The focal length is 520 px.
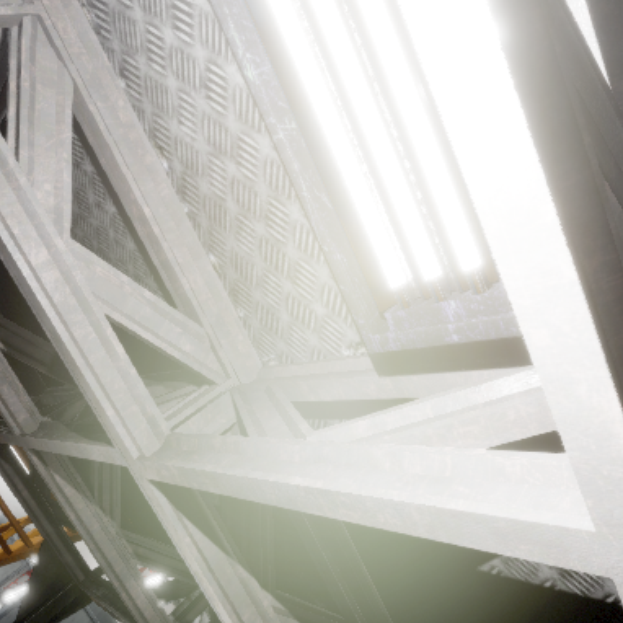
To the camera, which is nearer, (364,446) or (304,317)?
(364,446)

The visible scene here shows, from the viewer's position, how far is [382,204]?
142cm

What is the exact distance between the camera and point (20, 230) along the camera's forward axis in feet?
7.04

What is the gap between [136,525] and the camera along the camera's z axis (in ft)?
19.9

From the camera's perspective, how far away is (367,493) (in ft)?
4.02

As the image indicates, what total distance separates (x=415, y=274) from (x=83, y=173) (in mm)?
2406

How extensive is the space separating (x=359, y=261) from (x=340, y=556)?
2123 mm

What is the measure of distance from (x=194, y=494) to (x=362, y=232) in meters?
1.58

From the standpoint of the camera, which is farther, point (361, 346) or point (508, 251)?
point (361, 346)

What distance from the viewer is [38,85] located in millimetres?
2286

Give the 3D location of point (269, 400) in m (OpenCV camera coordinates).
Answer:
(-0.18, 0.40, 2.32)

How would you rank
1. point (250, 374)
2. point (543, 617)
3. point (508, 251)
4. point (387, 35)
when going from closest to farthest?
point (508, 251) → point (387, 35) → point (543, 617) → point (250, 374)

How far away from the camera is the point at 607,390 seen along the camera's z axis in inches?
28.1

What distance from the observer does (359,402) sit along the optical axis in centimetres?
238

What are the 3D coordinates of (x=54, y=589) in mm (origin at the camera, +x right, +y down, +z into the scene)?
(-2696, 2933, 5458)

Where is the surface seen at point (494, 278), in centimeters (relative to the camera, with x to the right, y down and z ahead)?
(47, -8, 132)

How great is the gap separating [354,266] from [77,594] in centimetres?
567

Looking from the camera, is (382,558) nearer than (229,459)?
No

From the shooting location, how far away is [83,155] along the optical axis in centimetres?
301

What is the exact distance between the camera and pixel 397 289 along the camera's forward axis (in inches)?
58.1

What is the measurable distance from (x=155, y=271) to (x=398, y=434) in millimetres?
2081

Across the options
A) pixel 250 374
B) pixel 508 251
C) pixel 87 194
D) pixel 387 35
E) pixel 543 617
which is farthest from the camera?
pixel 87 194

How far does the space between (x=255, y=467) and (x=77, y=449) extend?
5.05 ft
